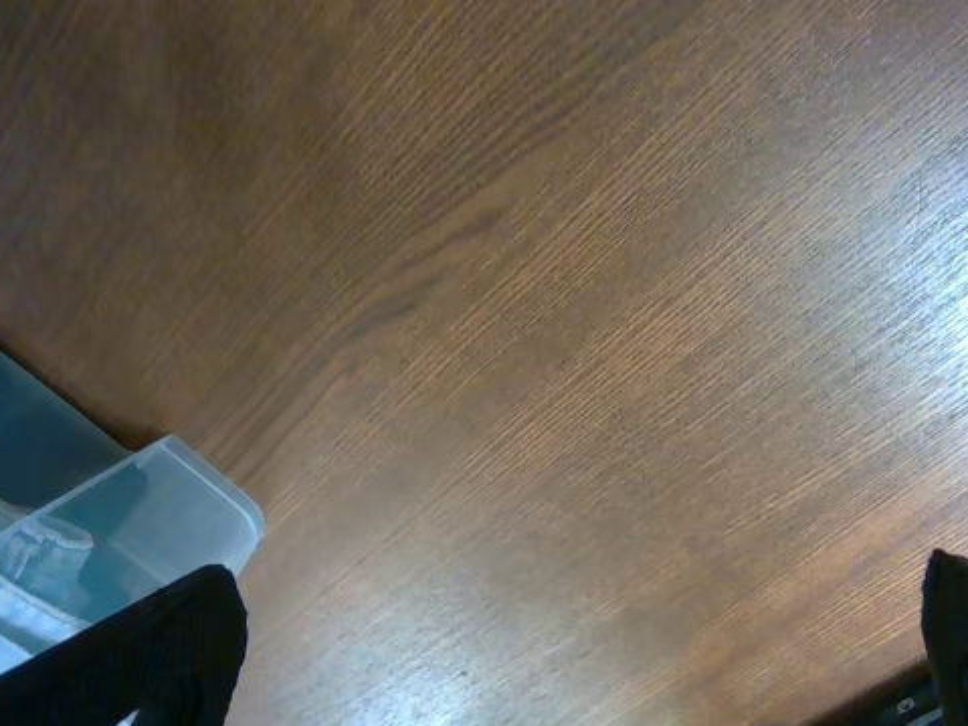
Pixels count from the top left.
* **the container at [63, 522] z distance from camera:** 27 cm
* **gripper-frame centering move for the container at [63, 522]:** left by 21 cm and down by 10 cm
